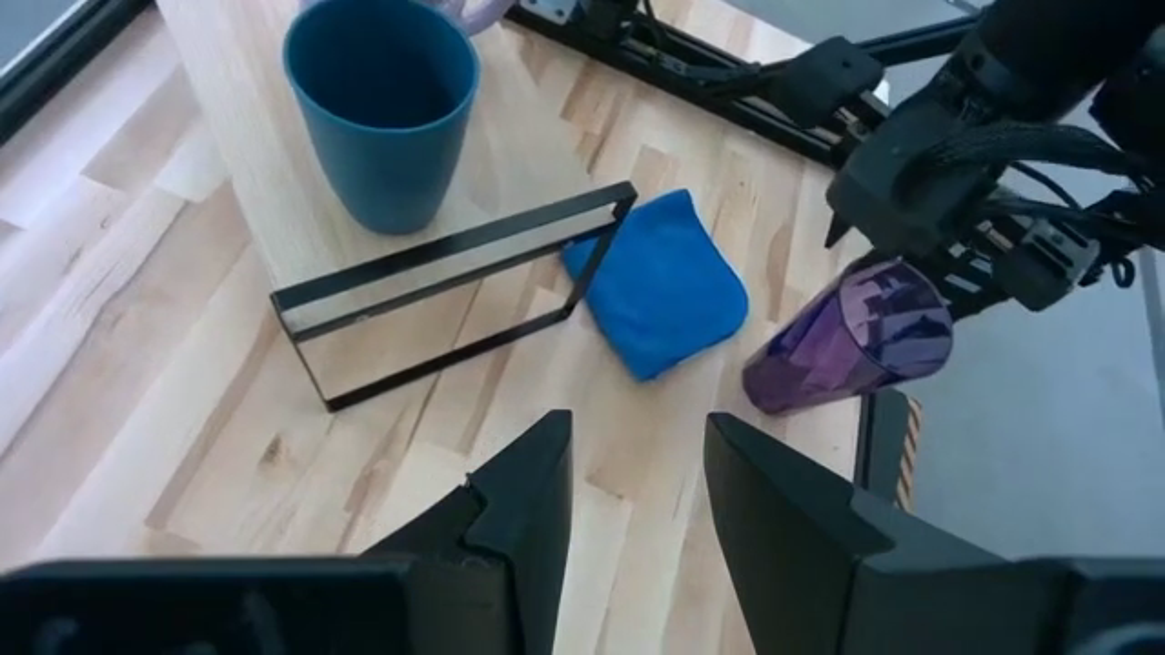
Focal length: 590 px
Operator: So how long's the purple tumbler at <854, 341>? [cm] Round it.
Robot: 15 cm
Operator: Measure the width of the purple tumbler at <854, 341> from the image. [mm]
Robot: 76 mm
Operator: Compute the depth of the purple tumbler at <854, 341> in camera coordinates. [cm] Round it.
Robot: 39 cm
